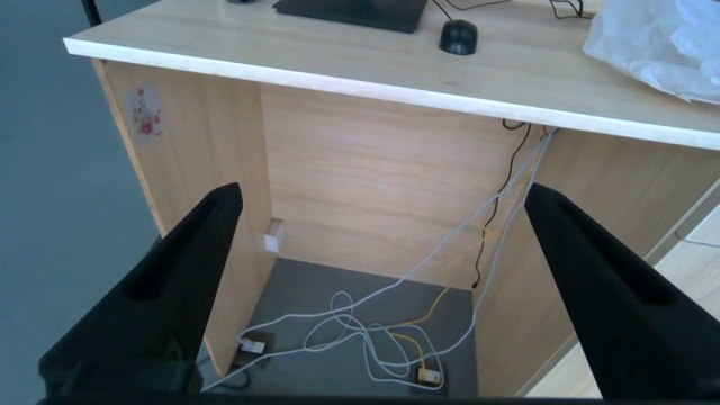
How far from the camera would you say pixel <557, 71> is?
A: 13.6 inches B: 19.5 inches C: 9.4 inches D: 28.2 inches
B
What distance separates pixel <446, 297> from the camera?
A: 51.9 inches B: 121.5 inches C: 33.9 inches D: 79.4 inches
A
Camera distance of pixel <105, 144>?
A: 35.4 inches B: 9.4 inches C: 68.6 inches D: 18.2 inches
C
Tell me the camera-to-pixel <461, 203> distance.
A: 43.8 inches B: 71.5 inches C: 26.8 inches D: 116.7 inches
A
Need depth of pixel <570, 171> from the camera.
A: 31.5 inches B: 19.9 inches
A
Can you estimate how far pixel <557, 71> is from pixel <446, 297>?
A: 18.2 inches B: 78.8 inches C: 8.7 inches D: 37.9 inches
D
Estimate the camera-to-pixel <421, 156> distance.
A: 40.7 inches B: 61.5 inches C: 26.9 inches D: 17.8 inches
A
